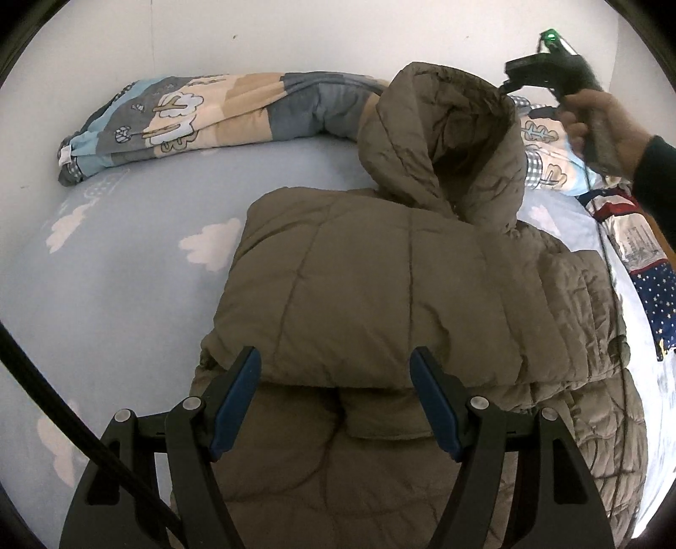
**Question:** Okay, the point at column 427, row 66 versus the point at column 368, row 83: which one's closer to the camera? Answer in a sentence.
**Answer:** Comparing the point at column 427, row 66 and the point at column 368, row 83, the smaller distance from the camera belongs to the point at column 427, row 66.

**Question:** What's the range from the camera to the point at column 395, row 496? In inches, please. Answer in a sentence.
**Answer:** The distance from the camera to the point at column 395, row 496 comes out to 4.5 in.

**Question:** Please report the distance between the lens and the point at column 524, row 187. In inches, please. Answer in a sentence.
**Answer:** The depth of the point at column 524, row 187 is 12.1 in.

